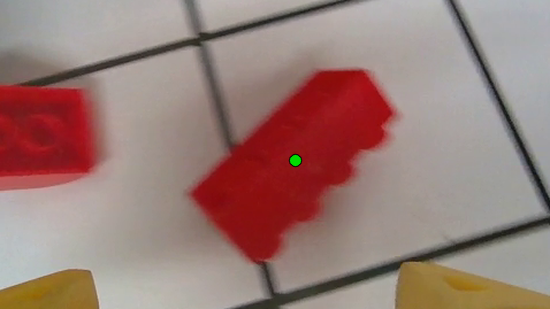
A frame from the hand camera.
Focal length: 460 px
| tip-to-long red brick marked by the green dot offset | 16 millimetres right, then 2 millimetres up, then 49 millimetres forward |
